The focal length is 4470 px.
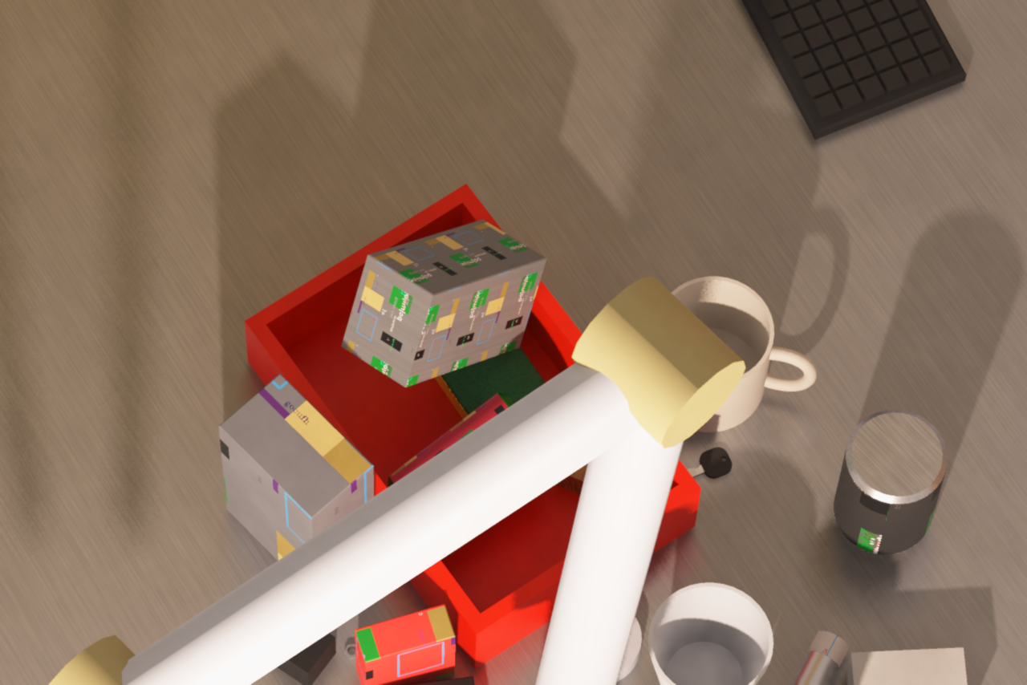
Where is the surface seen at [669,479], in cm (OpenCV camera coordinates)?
(9.3, 8.1, 264.8)

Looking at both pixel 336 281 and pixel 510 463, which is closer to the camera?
pixel 510 463

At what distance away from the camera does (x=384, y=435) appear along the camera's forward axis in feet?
10.986

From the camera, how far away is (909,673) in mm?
3240

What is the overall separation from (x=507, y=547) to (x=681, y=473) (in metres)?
0.148

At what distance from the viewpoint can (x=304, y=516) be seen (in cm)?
316.3

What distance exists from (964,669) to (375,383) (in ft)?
1.621

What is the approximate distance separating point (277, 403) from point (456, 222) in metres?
0.263

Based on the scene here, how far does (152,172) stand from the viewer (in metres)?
3.437

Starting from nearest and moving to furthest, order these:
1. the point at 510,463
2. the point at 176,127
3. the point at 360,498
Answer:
1. the point at 510,463
2. the point at 360,498
3. the point at 176,127

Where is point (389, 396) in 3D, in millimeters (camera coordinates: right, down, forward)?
(-93, 41, 3361)

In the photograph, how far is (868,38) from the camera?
3478 millimetres

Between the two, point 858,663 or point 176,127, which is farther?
point 176,127

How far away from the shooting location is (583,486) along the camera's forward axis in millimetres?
2694

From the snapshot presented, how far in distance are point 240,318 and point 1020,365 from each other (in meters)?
0.593

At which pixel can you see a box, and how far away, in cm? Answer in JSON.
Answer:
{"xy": [407, 649], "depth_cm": 319.4}

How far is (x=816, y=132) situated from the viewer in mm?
3449

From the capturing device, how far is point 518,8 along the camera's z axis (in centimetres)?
350.2

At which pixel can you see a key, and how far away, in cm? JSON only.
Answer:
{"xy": [712, 464], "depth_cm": 334.4}
